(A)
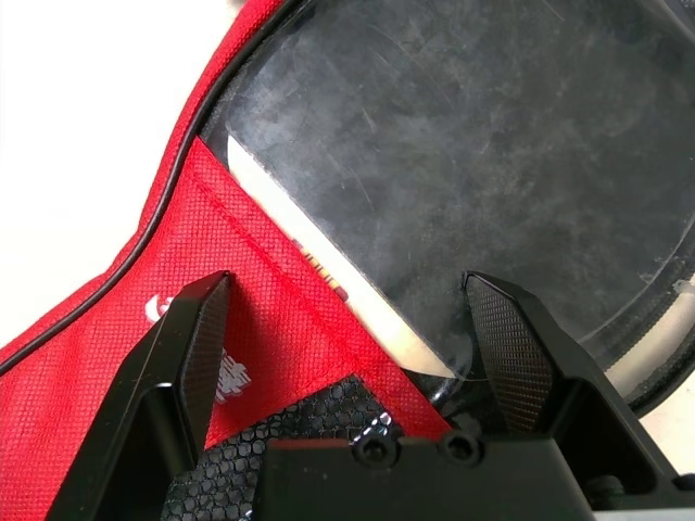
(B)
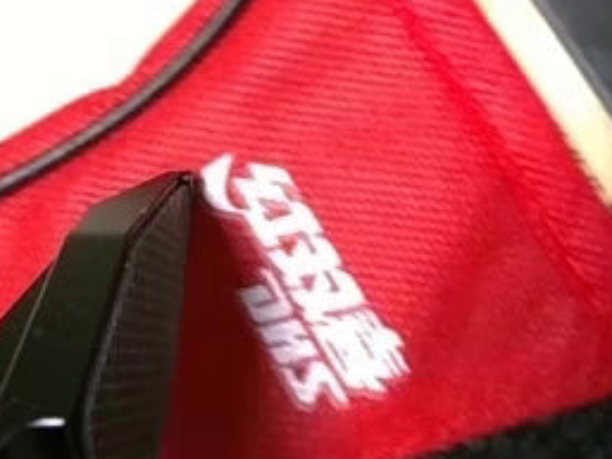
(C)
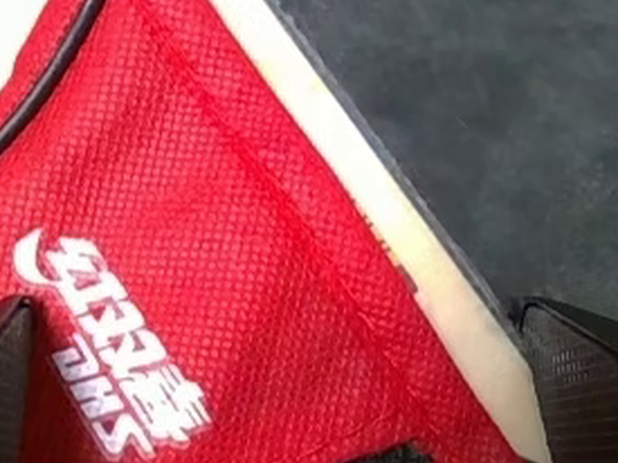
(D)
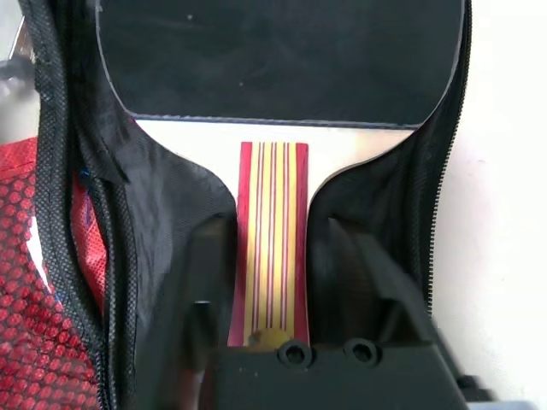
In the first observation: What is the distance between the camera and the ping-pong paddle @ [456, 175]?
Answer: 12.9 cm
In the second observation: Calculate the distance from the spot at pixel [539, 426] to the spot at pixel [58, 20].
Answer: 8.7 cm
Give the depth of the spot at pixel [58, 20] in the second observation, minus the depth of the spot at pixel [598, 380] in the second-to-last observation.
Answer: 3.3 cm
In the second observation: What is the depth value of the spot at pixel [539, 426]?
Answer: 11.9 cm
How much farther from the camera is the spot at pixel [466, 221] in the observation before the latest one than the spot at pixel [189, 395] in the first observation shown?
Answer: 4.9 cm
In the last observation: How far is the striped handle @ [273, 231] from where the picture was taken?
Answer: 11.7 cm
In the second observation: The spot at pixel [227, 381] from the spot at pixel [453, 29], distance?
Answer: 5.4 cm
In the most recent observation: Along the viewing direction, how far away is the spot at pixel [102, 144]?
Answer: 13.0 cm
